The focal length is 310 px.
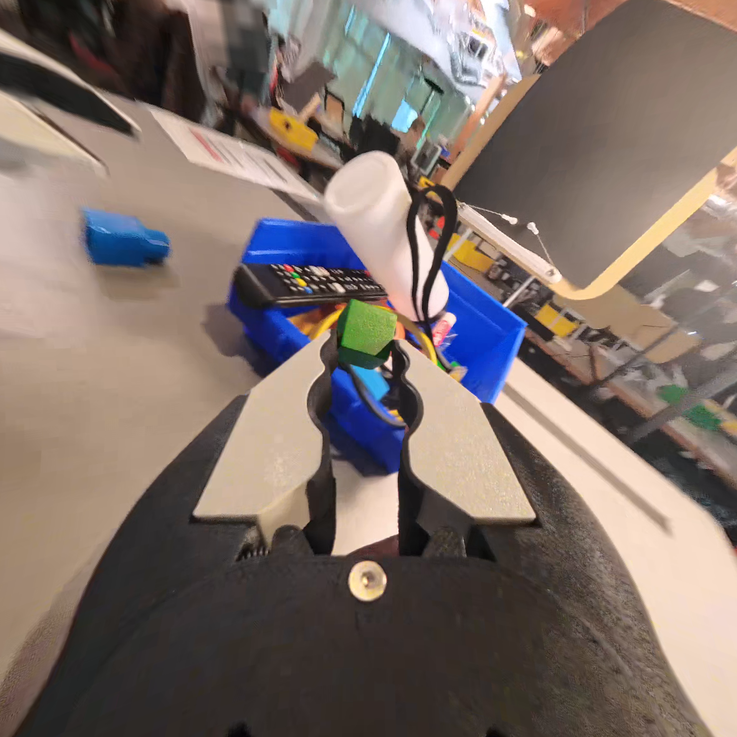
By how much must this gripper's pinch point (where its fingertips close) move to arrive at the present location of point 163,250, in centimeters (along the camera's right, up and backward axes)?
(-18.6, 9.2, -13.1)

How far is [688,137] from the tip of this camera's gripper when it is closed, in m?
0.61

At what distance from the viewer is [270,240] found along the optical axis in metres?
0.25

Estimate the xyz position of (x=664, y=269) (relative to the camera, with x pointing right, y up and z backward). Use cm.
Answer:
(134.2, 44.8, -140.3)

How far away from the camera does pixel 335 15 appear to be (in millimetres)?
4829

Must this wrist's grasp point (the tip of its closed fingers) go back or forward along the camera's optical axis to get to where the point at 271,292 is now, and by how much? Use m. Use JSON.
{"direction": "forward", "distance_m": 0.074}

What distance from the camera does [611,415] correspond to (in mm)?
1592

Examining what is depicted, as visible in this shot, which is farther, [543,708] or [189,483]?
[189,483]

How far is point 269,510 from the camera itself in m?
0.06

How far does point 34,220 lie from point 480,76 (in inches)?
270.53

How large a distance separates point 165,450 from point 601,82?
2.436ft

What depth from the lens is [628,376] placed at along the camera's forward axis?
1.63 meters

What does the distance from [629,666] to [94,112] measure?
26.2 cm

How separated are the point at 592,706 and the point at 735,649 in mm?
488

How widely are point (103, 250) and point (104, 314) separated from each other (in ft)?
0.21

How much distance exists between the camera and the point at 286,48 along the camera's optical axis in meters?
2.75

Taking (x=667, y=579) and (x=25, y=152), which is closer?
(x=25, y=152)

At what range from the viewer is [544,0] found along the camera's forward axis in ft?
12.78

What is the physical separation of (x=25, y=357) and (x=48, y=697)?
0.22 m

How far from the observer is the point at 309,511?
2.81 inches

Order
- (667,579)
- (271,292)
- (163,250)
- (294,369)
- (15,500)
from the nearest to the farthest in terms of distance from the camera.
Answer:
(294,369), (15,500), (271,292), (163,250), (667,579)

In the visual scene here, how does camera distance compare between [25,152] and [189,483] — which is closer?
[189,483]

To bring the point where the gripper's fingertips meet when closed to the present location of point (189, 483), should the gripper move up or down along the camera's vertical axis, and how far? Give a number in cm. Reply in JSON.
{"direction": "down", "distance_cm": 4.1}

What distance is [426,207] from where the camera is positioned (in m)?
4.39

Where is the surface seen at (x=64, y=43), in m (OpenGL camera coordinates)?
(-2.578, 2.761, -2.624)

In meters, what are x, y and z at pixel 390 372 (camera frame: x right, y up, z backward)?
(0.021, -0.004, -0.293)

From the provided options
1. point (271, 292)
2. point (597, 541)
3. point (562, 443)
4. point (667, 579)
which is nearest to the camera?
point (597, 541)
